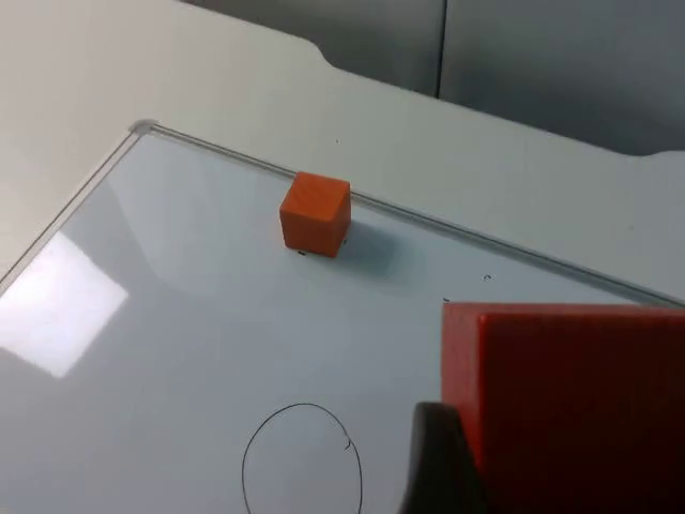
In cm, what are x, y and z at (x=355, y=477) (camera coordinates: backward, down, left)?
(-48.2, 14.8, -1.0)

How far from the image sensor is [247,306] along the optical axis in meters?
0.568

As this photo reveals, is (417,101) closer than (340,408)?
No

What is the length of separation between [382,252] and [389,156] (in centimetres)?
12.6

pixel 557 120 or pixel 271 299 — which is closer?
pixel 271 299

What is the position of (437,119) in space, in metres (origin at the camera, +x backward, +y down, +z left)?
(-0.696, -0.166, -0.102)

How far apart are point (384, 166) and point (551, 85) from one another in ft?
0.684

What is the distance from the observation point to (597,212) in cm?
61.7

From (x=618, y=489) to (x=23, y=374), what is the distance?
0.544 m

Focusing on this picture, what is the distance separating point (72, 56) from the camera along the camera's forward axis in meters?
0.778

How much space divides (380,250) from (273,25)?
16.06 inches

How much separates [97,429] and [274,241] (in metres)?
0.220

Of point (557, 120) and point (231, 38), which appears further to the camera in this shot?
point (231, 38)

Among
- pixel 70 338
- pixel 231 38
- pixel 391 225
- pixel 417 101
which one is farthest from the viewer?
pixel 231 38

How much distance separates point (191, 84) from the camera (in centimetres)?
74.3

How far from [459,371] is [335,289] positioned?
0.458 metres

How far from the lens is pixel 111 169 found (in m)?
0.667

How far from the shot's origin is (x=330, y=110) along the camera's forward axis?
71.0cm

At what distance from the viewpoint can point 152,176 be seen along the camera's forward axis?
659mm

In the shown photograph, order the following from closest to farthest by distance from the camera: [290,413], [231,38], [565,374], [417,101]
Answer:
[565,374], [290,413], [417,101], [231,38]

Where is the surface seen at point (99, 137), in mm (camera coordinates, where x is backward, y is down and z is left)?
(-700, -147, 258)

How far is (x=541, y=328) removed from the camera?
3.75 inches

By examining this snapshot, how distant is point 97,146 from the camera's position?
693 mm
